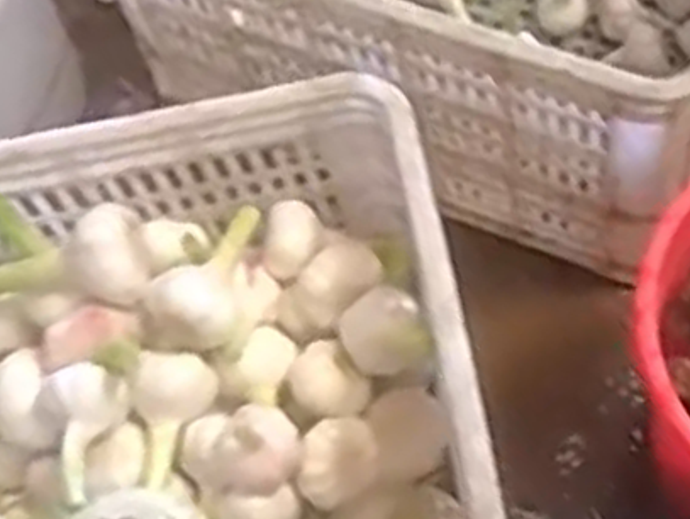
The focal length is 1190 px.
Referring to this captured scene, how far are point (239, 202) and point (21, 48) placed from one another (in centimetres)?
27.9

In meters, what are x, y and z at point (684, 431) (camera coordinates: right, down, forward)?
(0.201, 0.103, 0.699)

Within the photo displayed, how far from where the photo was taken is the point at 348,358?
33.24 inches

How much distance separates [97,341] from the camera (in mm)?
812

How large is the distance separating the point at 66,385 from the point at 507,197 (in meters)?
0.389

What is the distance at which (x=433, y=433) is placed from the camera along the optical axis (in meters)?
0.875

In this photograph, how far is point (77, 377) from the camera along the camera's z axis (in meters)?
0.792

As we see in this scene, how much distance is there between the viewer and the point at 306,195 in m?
0.885

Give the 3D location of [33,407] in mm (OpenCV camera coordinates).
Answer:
(-203, 96, 822)

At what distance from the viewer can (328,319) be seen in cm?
85.5

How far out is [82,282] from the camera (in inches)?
32.59

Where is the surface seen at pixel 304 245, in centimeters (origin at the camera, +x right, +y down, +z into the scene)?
(-2.8, -1.1, 86.0)

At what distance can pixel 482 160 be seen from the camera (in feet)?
3.118

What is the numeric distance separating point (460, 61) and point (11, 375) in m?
0.371

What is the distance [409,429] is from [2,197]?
1.066 feet

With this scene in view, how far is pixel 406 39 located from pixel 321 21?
0.259 feet

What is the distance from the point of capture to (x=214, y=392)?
2.754 ft
